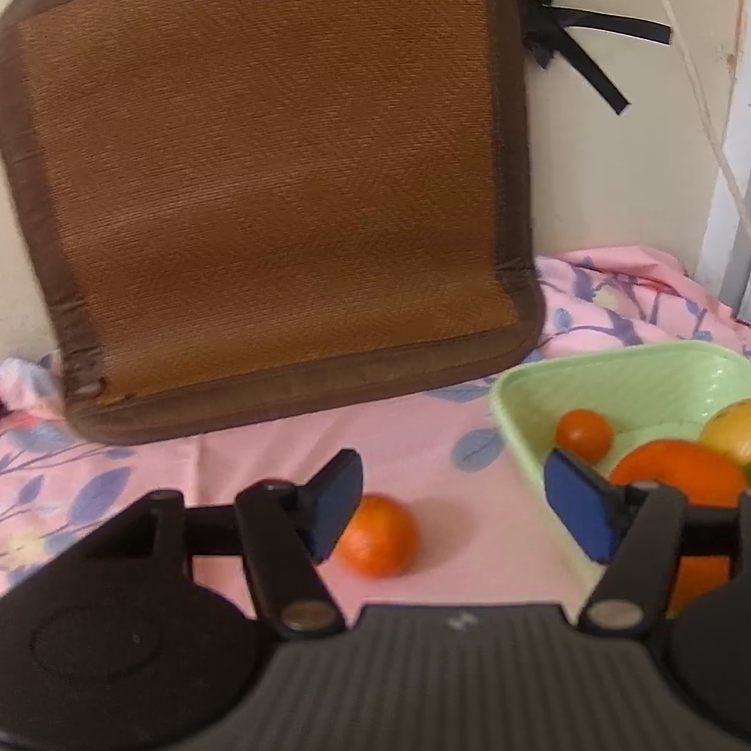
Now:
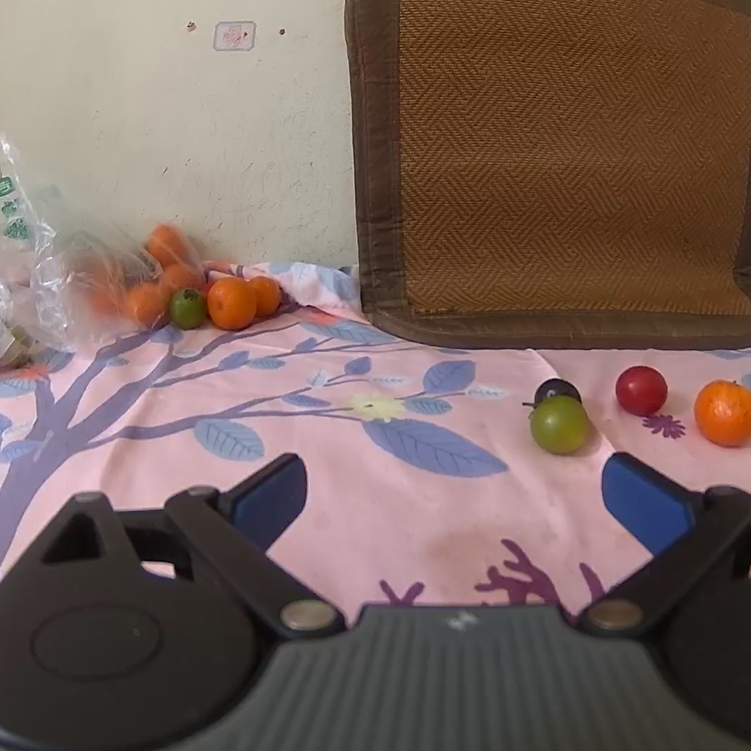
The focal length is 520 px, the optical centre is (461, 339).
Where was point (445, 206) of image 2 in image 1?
[115, 274]
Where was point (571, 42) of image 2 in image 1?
[214, 46]
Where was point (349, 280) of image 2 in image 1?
[45, 373]
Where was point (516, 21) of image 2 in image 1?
[145, 42]
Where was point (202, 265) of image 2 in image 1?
out of view
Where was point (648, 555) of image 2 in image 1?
hidden
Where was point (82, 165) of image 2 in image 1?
out of view
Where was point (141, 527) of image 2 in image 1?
on the gripper
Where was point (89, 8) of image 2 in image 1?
out of view
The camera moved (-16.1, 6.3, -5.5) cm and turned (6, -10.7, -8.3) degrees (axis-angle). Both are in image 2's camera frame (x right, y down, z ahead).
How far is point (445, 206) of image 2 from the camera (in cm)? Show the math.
Match in image 1: (115, 274)
Lens distortion: too large to triangulate
Depth by eye ~ 39.9 cm
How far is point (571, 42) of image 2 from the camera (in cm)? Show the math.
Match in image 1: (214, 46)
Lens distortion: too large to triangulate
Depth by eye ~ 35.1 cm
